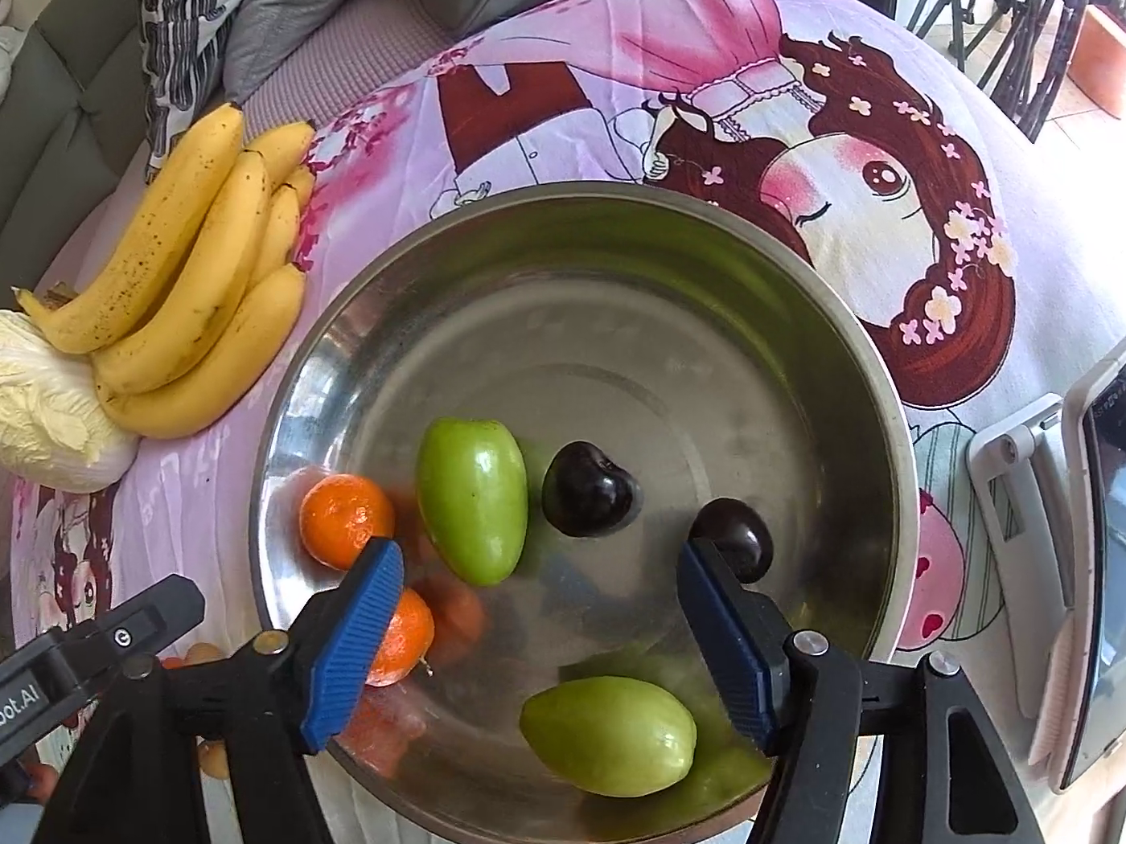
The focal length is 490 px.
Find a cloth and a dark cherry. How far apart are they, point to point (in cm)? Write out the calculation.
Cloth: pixel (733, 83), depth ≈ 19.4 cm
Dark cherry: pixel (590, 497), depth ≈ 14.8 cm
Difference in the image plane ≈ 20.9 cm
Depth difference = 19.4 - 14.8 = 4.6 cm
Total distance = sqrt(difference in the image plane^2 + depth difference^2) = sqrt(20.9^2 + 4.6^2) = 21.4 cm
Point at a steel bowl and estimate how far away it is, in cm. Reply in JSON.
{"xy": [639, 322], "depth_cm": 18.0}
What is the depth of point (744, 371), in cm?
16.1
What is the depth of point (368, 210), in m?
0.25
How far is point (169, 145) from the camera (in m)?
0.40
